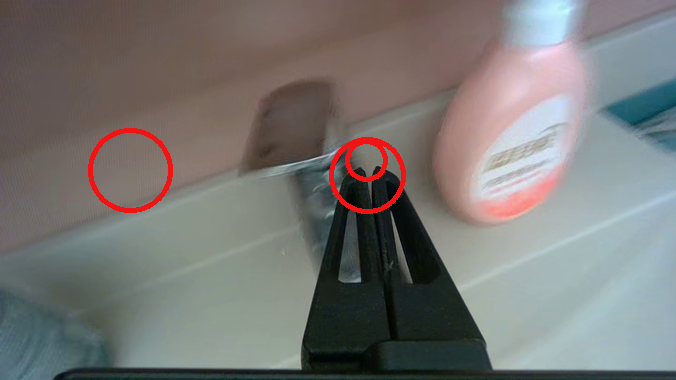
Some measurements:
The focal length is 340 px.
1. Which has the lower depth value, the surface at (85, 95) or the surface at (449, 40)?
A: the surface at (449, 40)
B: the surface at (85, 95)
B
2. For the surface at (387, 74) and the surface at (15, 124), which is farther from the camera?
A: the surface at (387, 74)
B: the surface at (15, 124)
A
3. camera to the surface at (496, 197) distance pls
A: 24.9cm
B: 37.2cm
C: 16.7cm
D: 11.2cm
A
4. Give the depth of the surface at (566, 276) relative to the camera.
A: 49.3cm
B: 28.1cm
B
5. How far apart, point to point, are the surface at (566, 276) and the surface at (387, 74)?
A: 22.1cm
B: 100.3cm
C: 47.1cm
A
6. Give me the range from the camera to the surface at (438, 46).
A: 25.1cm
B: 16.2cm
A
